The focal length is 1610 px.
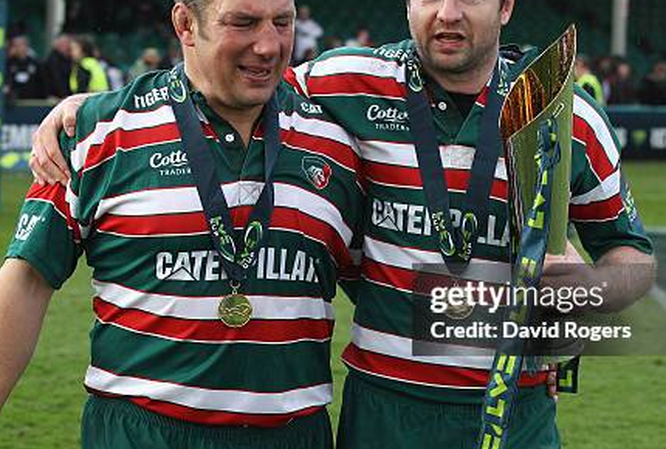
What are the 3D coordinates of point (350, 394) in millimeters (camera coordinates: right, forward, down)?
(40, 3578, 377)

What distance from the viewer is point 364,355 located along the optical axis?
353cm

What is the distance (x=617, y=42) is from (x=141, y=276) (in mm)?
25601

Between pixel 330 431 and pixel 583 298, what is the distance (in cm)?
64

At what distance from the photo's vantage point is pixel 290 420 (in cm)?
328

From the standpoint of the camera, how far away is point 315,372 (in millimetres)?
3315

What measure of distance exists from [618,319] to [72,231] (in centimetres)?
112

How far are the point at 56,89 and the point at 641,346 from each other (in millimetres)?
16458

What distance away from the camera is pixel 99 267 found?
3.26m

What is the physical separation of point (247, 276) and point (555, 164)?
653 mm

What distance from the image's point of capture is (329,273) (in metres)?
3.37

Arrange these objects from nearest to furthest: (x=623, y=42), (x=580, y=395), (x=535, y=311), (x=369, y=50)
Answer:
(x=535, y=311)
(x=369, y=50)
(x=580, y=395)
(x=623, y=42)

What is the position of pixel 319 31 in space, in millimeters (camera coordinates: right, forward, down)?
(-200, 24446, -2936)

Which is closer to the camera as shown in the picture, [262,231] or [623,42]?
[262,231]

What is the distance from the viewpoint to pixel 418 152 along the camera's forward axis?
3.46m

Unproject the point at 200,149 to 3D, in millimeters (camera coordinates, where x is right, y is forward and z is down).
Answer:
(-263, 3187, -149)

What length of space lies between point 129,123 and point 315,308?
21.1 inches

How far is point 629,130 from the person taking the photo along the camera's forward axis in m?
23.8

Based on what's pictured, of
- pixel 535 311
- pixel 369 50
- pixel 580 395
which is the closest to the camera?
pixel 535 311

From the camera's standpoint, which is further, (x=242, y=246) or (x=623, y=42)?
(x=623, y=42)

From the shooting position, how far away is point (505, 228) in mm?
3451

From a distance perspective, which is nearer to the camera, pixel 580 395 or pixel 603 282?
pixel 603 282

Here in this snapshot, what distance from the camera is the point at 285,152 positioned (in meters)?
3.31
